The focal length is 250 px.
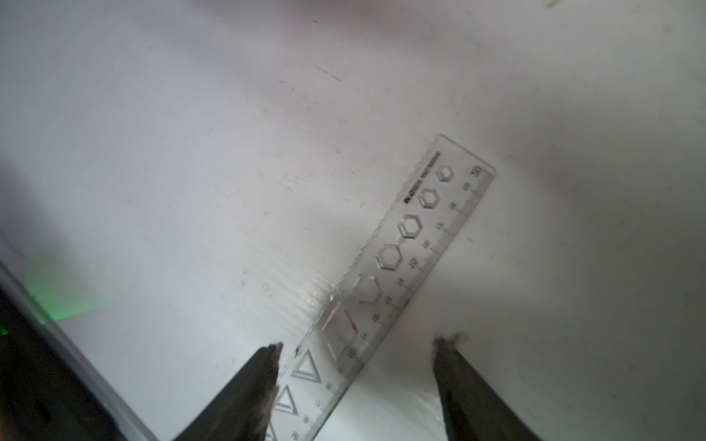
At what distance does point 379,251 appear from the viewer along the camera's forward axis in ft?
0.382

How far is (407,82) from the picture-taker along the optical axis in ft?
0.382

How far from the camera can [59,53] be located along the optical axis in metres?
0.164

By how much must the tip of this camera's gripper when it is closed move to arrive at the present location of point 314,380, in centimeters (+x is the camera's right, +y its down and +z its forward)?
(-1.9, 2.3, 2.6)

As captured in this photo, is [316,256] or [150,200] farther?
[150,200]

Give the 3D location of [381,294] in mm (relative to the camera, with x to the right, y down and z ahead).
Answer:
(14, 33, 116)

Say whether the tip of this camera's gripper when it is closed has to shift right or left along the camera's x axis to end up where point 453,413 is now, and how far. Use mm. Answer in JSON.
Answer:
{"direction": "right", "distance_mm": 33}

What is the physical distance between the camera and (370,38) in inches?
4.75

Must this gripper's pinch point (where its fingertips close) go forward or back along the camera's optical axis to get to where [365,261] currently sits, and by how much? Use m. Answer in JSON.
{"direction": "forward", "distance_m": 0.022}

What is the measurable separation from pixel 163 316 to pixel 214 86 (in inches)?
4.86

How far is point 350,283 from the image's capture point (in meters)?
0.119

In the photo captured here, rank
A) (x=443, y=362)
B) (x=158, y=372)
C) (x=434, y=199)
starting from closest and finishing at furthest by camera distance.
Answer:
(x=443, y=362) < (x=434, y=199) < (x=158, y=372)

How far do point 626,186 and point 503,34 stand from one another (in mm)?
78

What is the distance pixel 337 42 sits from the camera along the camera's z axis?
0.407 feet

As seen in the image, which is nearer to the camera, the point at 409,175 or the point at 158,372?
the point at 409,175

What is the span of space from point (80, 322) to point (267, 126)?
161 mm

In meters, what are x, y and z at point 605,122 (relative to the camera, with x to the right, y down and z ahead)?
(0.103, -0.036, 0.101)

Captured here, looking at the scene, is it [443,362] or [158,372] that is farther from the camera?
[158,372]

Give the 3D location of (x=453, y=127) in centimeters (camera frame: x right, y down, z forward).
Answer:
(4.6, -3.8, 11.2)

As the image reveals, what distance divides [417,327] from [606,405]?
0.076m

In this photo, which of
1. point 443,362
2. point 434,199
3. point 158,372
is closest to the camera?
point 443,362

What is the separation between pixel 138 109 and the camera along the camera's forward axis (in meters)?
0.148

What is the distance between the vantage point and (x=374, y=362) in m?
0.115

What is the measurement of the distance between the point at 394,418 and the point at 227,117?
16.4cm

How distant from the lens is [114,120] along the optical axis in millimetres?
152

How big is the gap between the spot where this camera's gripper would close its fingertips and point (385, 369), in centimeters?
2.8

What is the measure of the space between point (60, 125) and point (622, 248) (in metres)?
0.312
